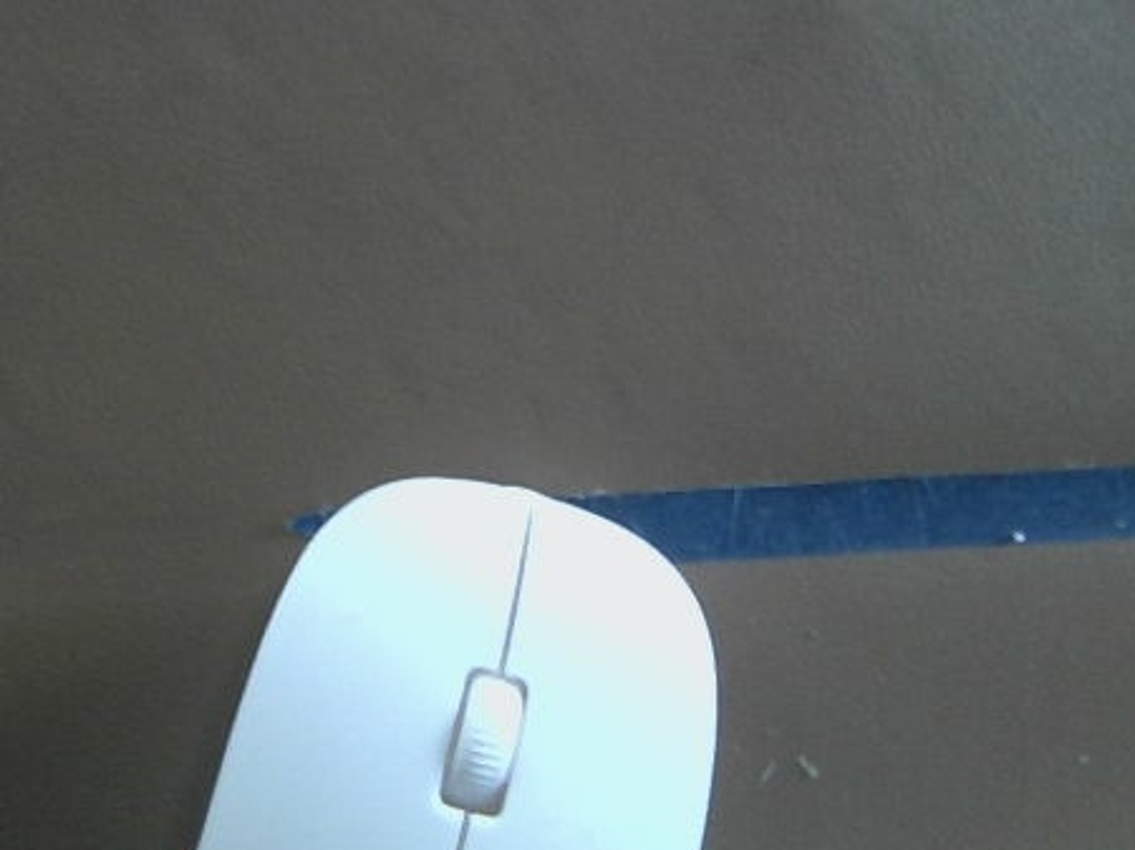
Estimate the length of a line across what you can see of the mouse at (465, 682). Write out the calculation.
Physical size: about 5.4 cm
Edges: (245, 682), (715, 682)
Size in pixels = 715 - 245 = 470 px
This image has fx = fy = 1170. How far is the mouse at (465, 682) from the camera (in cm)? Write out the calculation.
Distance = focal length * physical size / size in pixels = 1170 * 5.4 / 470 = 13.4 cm
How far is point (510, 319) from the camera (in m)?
0.16
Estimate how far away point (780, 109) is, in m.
0.16
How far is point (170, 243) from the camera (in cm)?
15.4
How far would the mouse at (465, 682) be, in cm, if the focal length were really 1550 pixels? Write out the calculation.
Distance = focal length * physical size / size in pixels = 1550 * 5.4 / 470 = 17.8 cm
